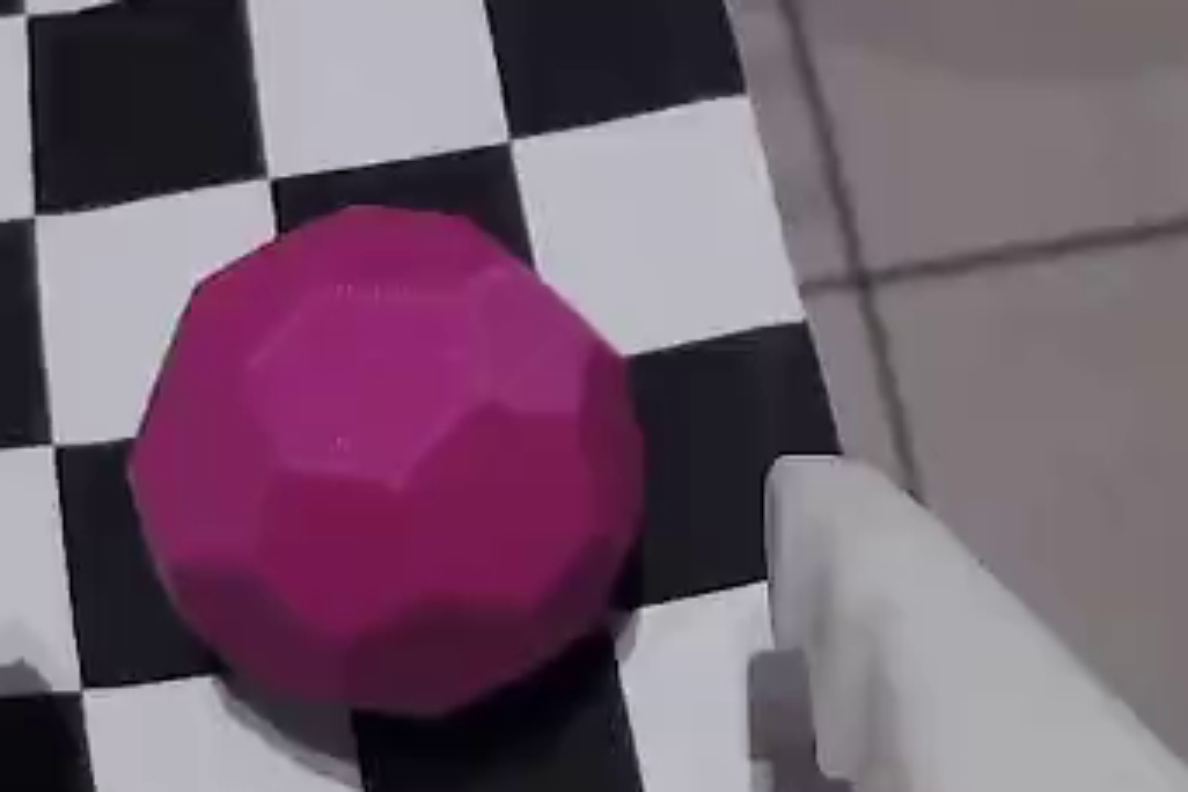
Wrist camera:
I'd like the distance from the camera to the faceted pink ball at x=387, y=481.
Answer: About 11.1 cm.
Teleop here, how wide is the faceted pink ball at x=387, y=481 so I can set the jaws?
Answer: It measures about 3.3 cm.
